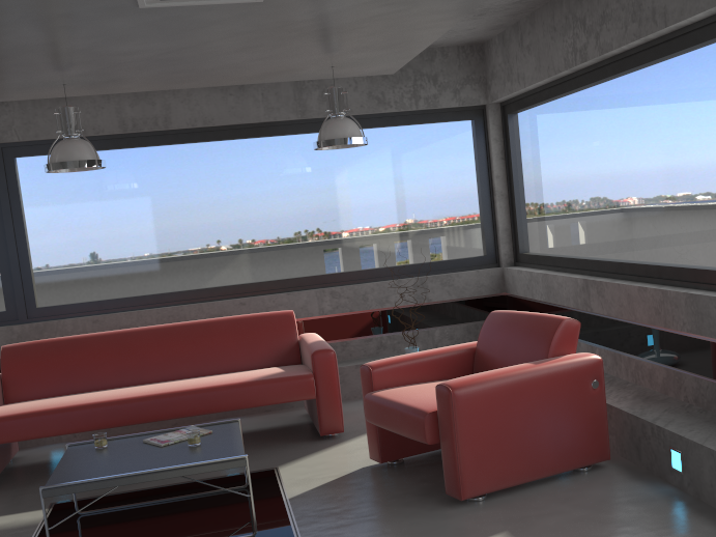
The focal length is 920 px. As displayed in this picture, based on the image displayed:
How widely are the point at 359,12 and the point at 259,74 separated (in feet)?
6.11

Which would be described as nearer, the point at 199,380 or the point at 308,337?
the point at 199,380

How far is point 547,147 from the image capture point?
24.8ft

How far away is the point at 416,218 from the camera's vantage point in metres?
8.47

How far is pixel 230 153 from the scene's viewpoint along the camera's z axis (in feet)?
26.8

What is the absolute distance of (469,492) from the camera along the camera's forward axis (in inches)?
190

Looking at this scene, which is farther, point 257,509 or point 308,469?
point 308,469

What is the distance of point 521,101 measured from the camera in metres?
7.90

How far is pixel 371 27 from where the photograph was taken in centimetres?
529

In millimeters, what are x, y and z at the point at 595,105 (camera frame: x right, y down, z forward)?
(1707, -1173, 6584)

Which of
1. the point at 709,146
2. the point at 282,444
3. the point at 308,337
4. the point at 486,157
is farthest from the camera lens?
the point at 486,157

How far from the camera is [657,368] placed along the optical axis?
5643 mm

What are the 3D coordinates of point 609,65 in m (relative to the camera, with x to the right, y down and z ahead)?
(1.70, -1.36, 6.17)

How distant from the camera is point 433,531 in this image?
452cm

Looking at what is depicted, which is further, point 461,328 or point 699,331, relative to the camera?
point 461,328

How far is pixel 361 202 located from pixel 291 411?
1.99m

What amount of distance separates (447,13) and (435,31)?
0.49 meters

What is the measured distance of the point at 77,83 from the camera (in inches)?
247

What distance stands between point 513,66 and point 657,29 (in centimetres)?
245

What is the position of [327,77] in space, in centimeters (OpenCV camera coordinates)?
(-22, -144, 706)

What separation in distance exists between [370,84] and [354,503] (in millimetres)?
4258

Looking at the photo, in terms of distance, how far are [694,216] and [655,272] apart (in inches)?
22.1

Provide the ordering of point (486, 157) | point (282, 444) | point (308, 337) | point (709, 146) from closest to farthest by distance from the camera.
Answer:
point (709, 146) < point (282, 444) < point (308, 337) < point (486, 157)
